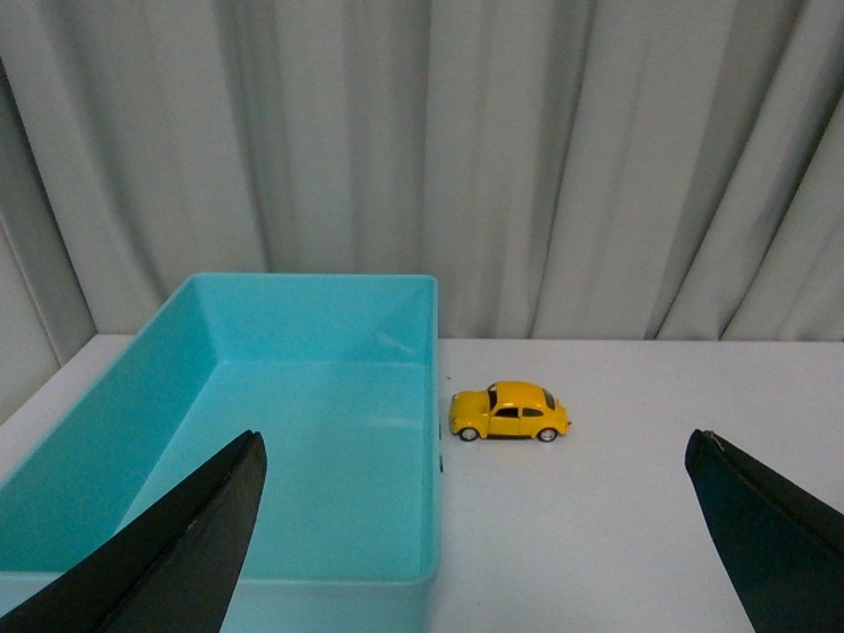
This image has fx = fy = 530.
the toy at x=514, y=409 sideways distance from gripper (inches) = 3 to the right
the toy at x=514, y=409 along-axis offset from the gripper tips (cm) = 28
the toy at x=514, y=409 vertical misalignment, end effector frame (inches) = 9 down
